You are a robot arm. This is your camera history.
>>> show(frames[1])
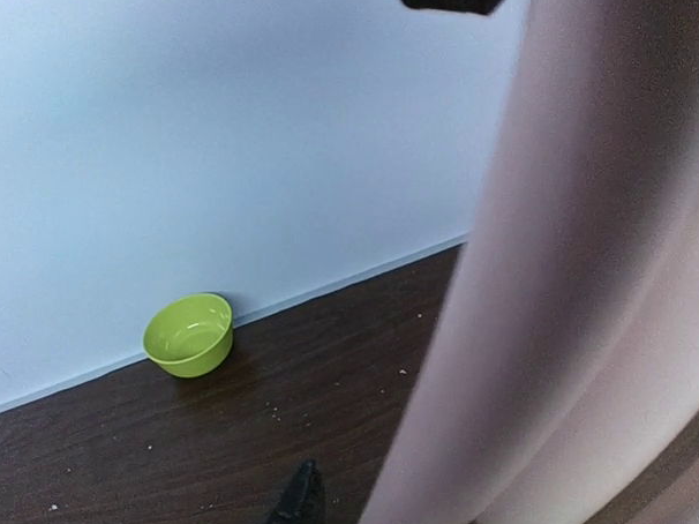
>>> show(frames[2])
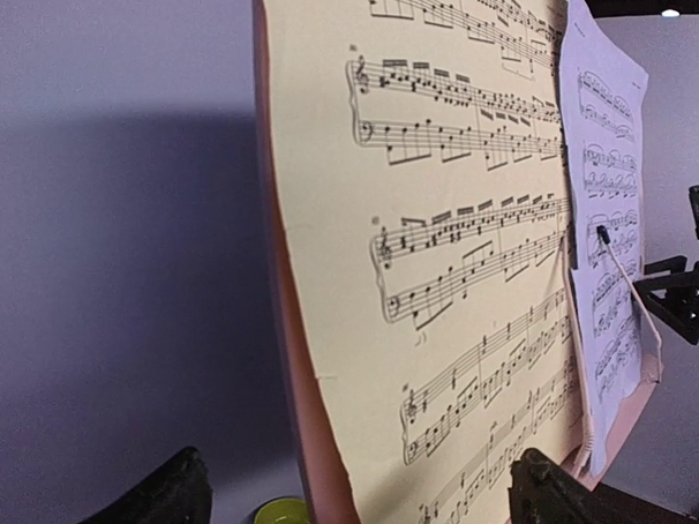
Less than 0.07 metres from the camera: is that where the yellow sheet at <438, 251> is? No.
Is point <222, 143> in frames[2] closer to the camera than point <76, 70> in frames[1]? No.
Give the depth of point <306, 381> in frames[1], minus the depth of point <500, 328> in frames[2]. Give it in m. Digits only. 0.251
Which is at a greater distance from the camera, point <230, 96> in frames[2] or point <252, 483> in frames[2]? point <252, 483> in frames[2]
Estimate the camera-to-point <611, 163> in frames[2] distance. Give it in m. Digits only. 0.231
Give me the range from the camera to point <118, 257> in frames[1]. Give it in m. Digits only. 0.403
